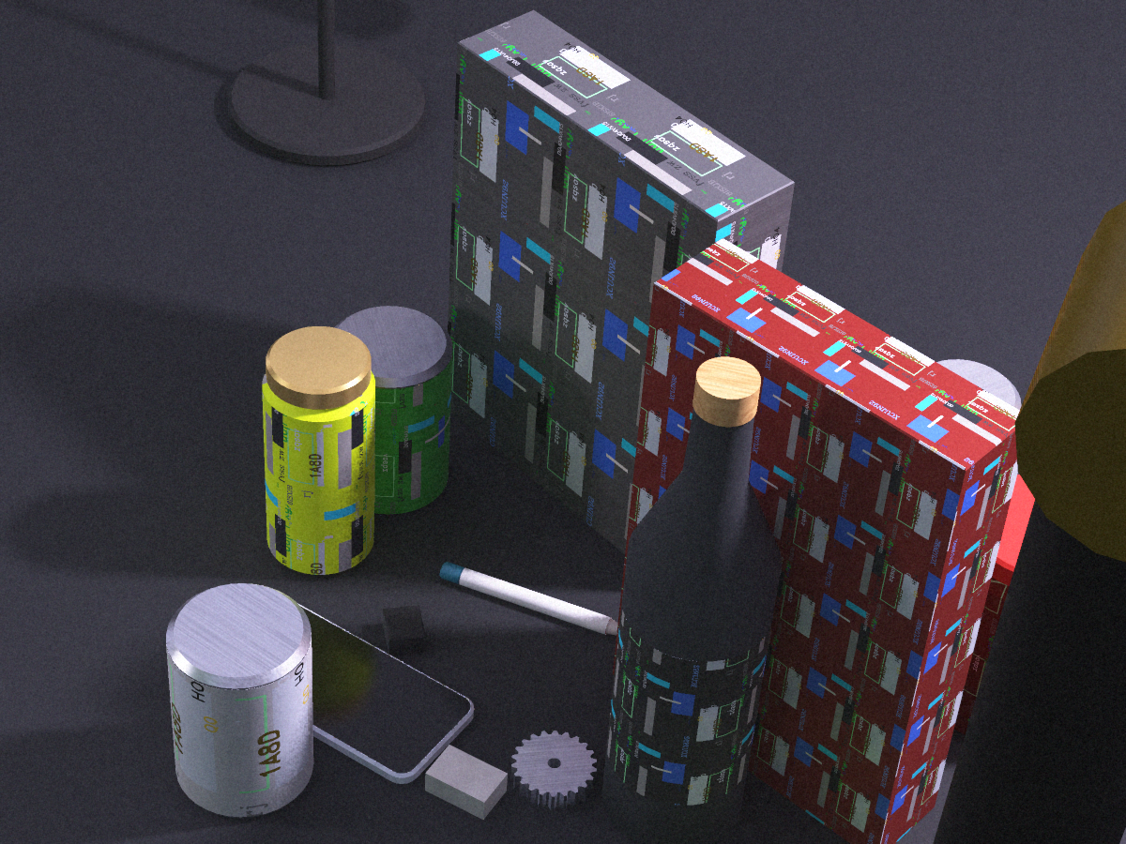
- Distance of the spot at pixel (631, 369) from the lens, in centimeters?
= 136
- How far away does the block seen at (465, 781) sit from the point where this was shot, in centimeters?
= 129
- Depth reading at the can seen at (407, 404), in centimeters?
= 140
